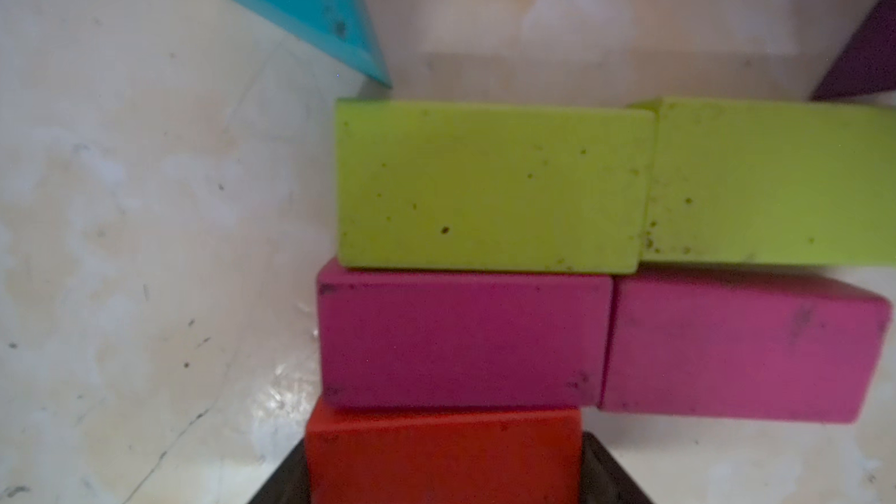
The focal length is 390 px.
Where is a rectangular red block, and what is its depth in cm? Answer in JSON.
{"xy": [410, 476], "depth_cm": 8.4}
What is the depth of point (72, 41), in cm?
8.0
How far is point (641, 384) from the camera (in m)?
0.08
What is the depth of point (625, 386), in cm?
8.4
